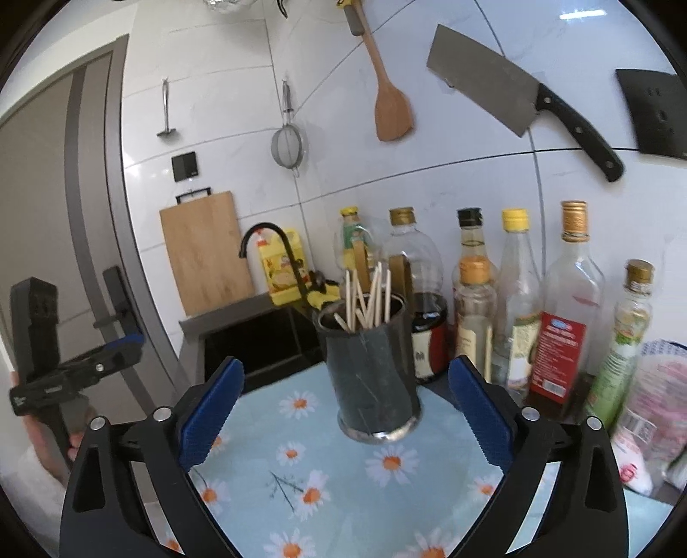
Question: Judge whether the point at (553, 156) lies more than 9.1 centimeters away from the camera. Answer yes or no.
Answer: Yes

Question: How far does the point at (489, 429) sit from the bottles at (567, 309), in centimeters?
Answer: Approximately 22.6 centimeters

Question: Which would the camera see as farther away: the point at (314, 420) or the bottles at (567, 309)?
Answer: The point at (314, 420)

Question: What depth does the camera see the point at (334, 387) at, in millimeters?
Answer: Approximately 300 millimeters

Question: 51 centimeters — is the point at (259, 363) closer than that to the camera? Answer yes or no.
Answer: No

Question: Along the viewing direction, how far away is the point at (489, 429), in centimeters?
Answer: Approximately 7.1 centimeters

